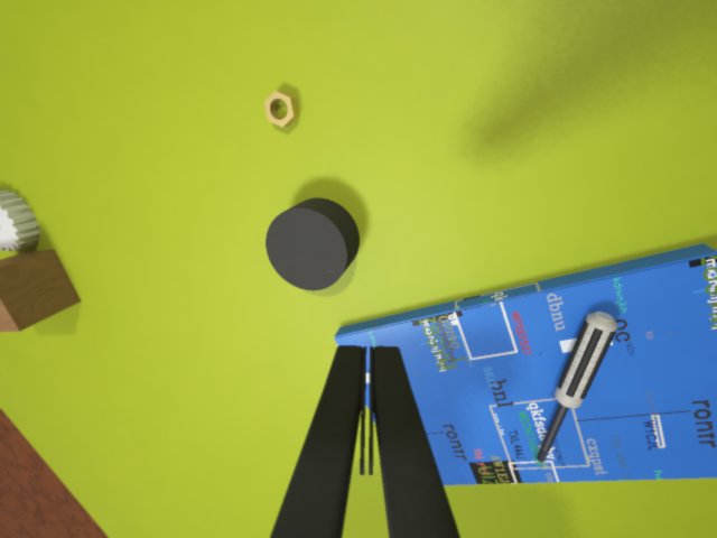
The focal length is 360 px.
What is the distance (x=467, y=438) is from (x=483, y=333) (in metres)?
0.085

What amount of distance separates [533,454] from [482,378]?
0.218 ft

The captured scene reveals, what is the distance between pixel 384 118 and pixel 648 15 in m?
0.117

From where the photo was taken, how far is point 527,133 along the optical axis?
0.577ft

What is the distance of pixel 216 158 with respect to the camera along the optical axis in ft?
0.748

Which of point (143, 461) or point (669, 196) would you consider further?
point (143, 461)

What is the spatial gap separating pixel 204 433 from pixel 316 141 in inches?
11.78

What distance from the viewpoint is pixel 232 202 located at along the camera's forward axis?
0.237m

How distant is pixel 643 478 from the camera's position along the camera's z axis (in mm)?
219

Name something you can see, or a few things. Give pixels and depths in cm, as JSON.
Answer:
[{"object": "screwdriver", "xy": [579, 371], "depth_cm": 18.8}, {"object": "gear", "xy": [16, 223], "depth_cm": 28.4}, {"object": "nut", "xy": [273, 111], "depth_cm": 20.2}, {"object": "cube", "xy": [33, 289], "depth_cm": 28.7}, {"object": "book", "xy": [522, 356], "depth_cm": 20.9}, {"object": "cylinder", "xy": [313, 243], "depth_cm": 20.3}]

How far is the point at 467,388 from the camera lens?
8.99 inches

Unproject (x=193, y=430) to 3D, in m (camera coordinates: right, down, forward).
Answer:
(-0.162, 0.159, 0.351)

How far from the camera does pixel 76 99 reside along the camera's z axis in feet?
0.785

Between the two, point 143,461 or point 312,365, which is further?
point 143,461

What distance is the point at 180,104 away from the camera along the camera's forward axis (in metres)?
0.220

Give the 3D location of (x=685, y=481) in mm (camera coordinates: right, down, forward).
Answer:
(206, 134, 226)

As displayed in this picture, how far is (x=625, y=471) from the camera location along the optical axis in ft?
0.722

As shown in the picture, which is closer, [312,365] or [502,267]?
[502,267]
